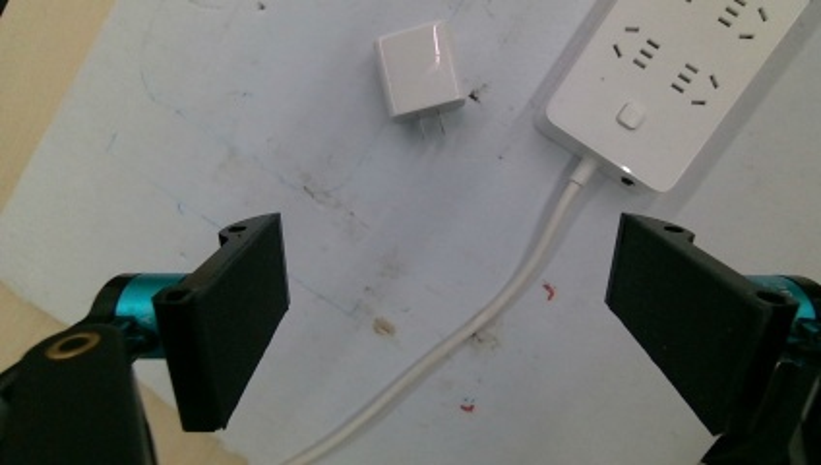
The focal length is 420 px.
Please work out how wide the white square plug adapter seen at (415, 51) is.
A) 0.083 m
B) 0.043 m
B)
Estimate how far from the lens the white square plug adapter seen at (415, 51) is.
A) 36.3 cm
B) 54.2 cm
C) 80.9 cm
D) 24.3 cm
D)
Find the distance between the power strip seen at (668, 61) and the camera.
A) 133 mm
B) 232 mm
B)
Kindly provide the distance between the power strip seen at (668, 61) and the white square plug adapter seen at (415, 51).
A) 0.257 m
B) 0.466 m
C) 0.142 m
C)
